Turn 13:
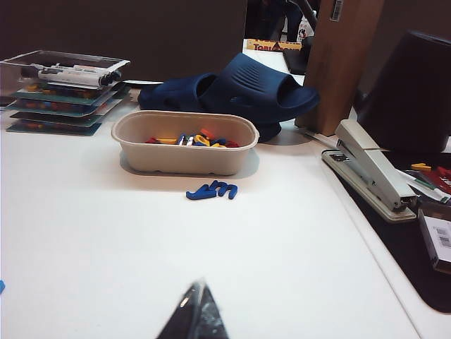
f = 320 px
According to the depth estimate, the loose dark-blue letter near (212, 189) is 38.7 cm from the camera.
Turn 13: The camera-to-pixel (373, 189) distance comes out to 39.2 cm.
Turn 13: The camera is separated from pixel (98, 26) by 61.5 cm.
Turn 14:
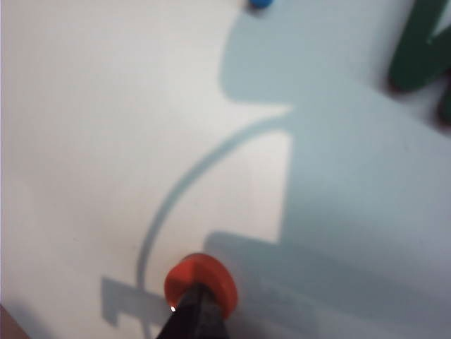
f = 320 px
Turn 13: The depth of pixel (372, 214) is 37.6 cm.
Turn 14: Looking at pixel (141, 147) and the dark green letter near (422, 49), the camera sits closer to the dark green letter near (422, 49).
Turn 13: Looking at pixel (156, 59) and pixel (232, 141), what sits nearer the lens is pixel (232, 141).
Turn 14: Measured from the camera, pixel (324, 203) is 8.2 cm away.
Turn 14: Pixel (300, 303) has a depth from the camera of 8.8 cm.
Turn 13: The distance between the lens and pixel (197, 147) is 38.2 cm.
